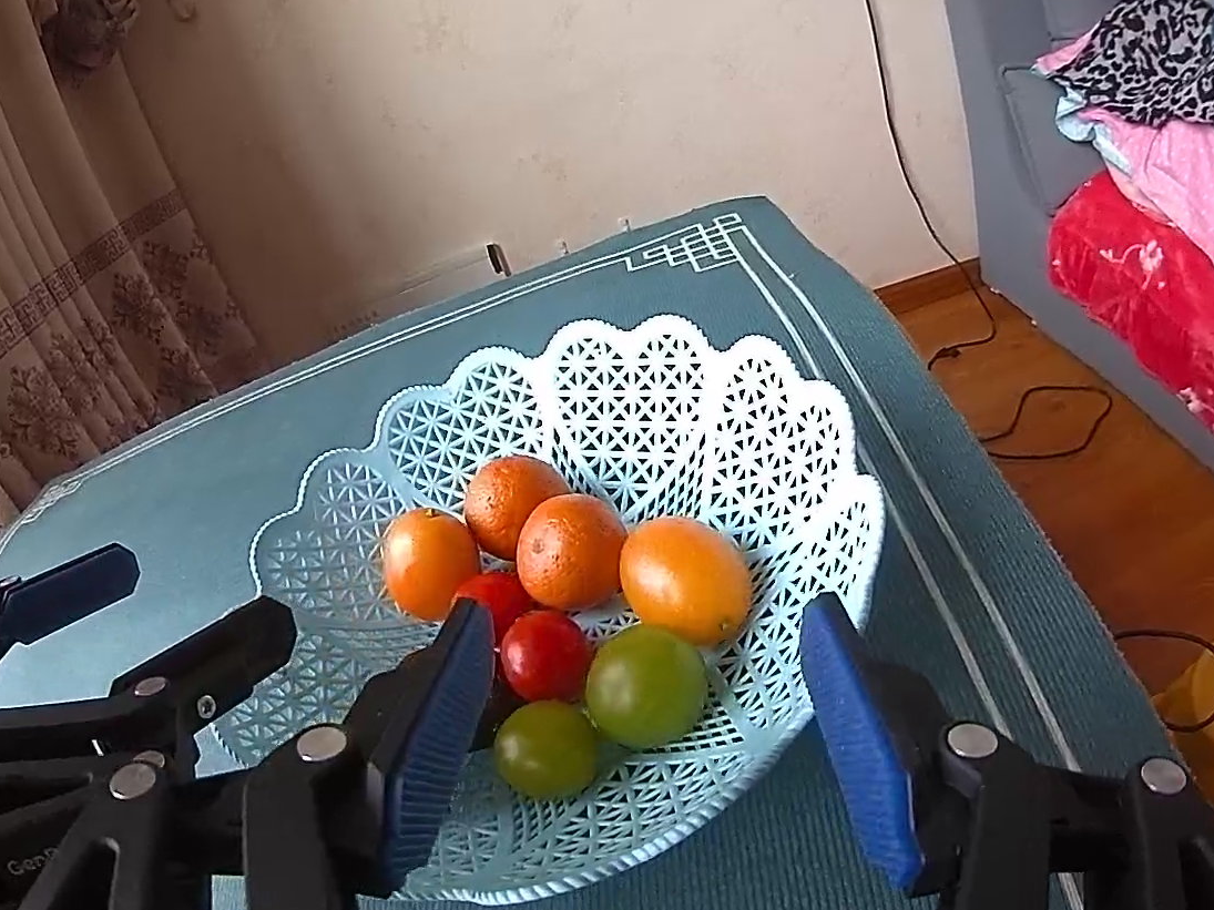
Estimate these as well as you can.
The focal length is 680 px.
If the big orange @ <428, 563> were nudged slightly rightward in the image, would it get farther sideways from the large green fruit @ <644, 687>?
no
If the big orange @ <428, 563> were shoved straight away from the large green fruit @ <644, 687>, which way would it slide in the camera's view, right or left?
left
